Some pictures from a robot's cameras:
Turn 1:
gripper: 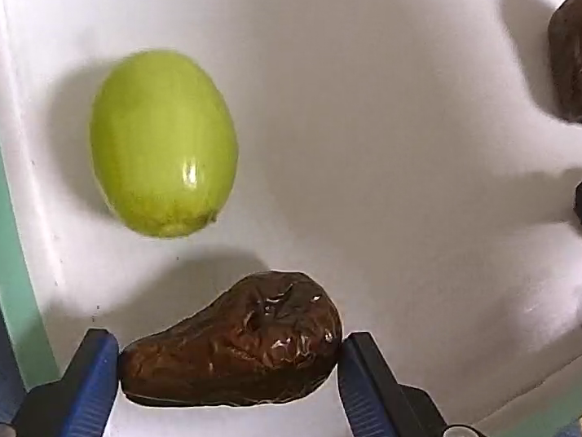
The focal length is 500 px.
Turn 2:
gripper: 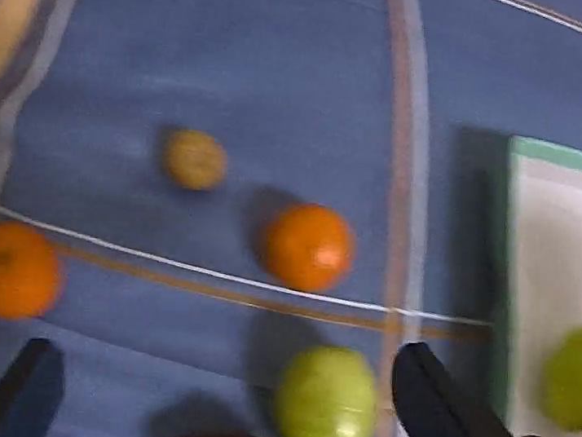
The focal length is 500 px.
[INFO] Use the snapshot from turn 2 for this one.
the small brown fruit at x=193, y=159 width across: 1.1 inches
